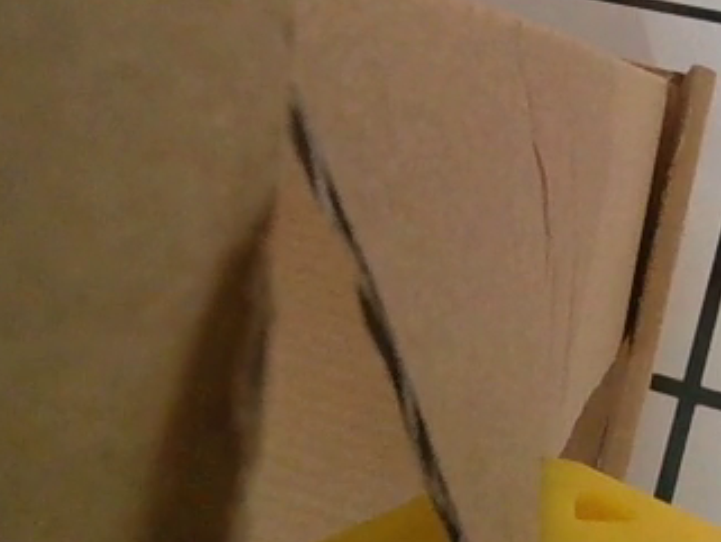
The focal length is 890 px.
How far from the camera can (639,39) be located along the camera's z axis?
0.739ft

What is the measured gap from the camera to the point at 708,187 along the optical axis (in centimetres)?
20.6

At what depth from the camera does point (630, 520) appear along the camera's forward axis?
0.074 m

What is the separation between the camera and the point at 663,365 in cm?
19.6

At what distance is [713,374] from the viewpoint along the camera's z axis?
19.2 cm

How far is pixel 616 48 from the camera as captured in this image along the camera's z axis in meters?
0.227

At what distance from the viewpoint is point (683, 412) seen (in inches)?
7.52

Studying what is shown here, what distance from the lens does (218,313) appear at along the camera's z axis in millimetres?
55
